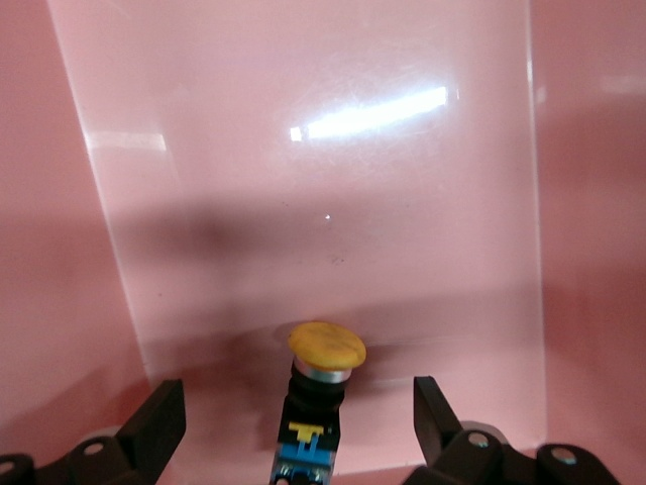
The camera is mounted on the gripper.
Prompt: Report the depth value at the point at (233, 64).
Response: approx. 18.0 cm

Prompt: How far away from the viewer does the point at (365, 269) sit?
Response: approx. 20.1 cm

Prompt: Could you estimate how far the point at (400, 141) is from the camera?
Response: approx. 18.8 cm

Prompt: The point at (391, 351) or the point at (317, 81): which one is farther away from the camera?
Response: the point at (391, 351)

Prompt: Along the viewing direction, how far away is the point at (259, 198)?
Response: approx. 19.3 cm

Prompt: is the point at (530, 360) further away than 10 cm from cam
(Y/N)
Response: Y

